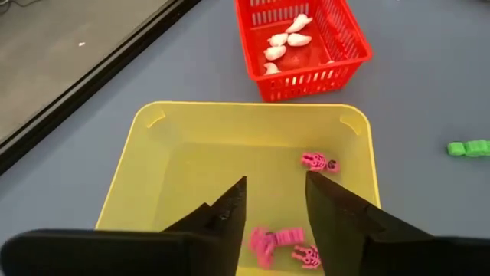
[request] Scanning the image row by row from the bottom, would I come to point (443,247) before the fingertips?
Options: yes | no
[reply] yes
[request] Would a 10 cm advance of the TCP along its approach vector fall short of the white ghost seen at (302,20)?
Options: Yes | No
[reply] Yes
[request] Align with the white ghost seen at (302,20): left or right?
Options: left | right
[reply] right
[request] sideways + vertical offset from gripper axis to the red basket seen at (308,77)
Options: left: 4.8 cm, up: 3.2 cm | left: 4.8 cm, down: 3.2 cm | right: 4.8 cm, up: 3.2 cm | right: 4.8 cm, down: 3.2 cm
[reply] right: 4.8 cm, up: 3.2 cm
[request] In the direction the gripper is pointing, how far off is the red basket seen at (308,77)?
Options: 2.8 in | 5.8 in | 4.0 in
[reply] 5.8 in
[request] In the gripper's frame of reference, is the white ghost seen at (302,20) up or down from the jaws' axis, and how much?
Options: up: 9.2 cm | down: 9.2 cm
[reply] up: 9.2 cm
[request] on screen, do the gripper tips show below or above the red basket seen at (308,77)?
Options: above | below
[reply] below
